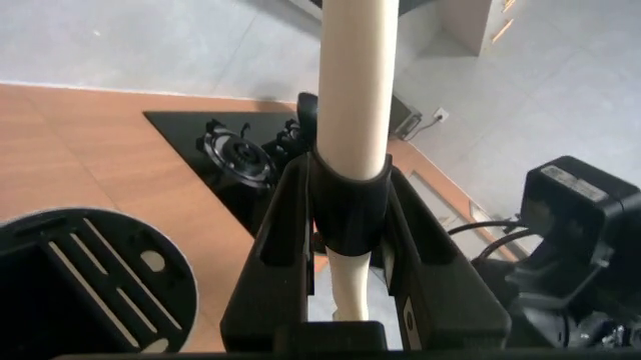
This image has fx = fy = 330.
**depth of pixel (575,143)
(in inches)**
~63.5 in

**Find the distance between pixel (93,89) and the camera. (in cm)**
~71.1 cm

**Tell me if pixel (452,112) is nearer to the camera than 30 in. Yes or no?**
no

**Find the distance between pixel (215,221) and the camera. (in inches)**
~25.3 in

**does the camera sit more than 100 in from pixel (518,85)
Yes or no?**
no

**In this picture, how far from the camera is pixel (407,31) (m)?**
~1.550 m

